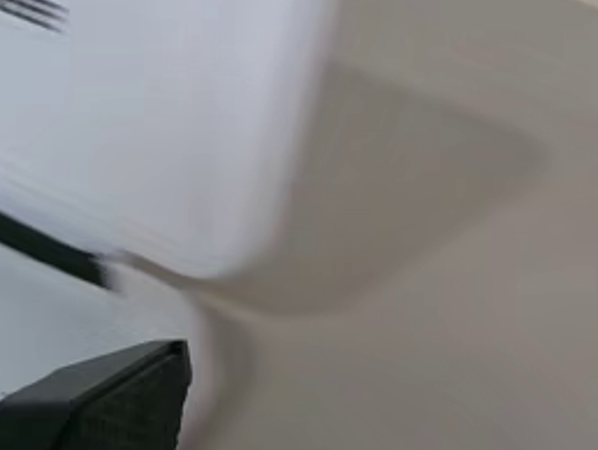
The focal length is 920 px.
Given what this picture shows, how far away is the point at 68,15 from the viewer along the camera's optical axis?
25.6 cm

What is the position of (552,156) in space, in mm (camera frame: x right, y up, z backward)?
(78, 21, -274)

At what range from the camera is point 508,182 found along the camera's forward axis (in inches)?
10.46

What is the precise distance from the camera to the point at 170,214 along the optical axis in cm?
25.0

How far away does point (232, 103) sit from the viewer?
241 mm

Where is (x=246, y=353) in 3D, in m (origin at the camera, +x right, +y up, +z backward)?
(-0.012, -0.031, -0.222)

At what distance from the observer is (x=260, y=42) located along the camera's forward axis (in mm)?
234

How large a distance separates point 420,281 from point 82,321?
0.084 m

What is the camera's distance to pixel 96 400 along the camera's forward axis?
80 mm

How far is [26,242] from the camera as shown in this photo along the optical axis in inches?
9.95

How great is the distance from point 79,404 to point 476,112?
0.753ft

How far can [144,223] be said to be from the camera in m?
0.250

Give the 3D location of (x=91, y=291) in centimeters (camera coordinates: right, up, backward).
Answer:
(-5.0, -1.7, -23.3)

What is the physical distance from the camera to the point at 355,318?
22.9 centimetres
